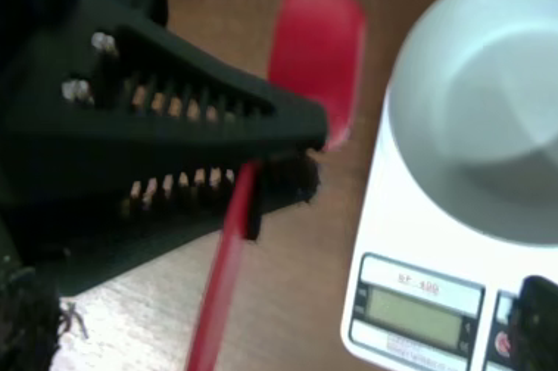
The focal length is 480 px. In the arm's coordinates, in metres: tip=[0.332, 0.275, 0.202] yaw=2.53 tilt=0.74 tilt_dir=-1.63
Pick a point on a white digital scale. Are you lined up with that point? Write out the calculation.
White digital scale: at (436, 274)
Going straight down, the gripper lands at: (439, 241)
Gap right in the image: about -0.003 m
Gap up in the image: about -0.018 m
Image right, in the arm's axes = (cos(yaw), sin(yaw)) = (cos(2.53), sin(2.53)) = (-0.819, 0.574)
Image up, in the arm's axes = (-sin(yaw), cos(yaw)) = (-0.574, -0.819)
Move = gap right * image right + gap up * image up = -0.003 * (-0.819, 0.574) + (-0.018) * (-0.574, -0.819) = (0.013, 0.013) m
New position = tip + move = (0.332, 0.275) + (0.013, 0.013) = (0.345, 0.288) m
Length of the move = sqrt(0.013^2 + 0.013^2) = 0.018 m
Lined up (within 0.02 m)? 0.018 < 0.02, so yes
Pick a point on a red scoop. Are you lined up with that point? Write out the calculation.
Red scoop: at (321, 24)
Going straight down, the gripper lands at: (439, 241)
Gap right in the image: about -0.008 m
Gap up in the image: about 0.072 m
Image right, in the arm's axes = (cos(yaw), sin(yaw)) = (cos(2.53), sin(2.53)) = (-0.819, 0.574)
Image up, in the arm's axes = (-sin(yaw), cos(yaw)) = (-0.574, -0.819)
Move = gap right * image right + gap up * image up = -0.008 * (-0.819, 0.574) + 0.072 * (-0.574, -0.819) = (-0.035, -0.064) m
New position = tip + move = (0.332, 0.275) + (-0.035, -0.064) = (0.297, 0.211) m
Length of the move = sqrt((-0.035)^2 + (-0.064)^2) = 0.073 m
Lined up (within 0.02 m)? 0.073 >= 0.02, so no
